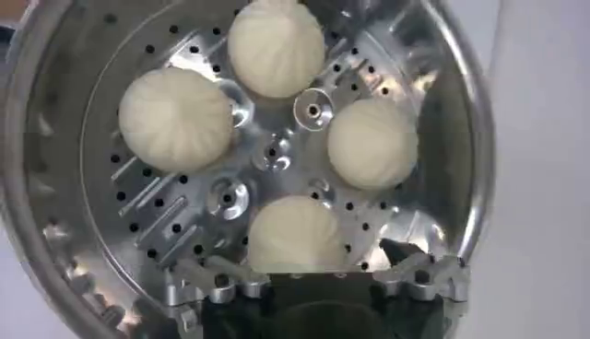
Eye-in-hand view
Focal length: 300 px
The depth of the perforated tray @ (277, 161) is 9.7in.
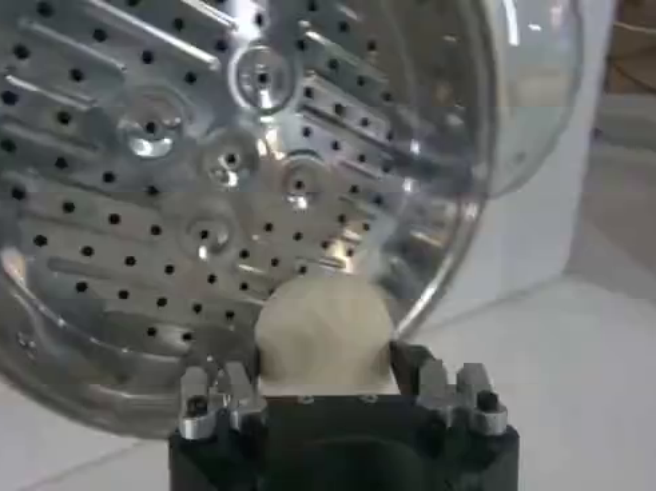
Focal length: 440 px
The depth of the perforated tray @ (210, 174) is 10.4in.
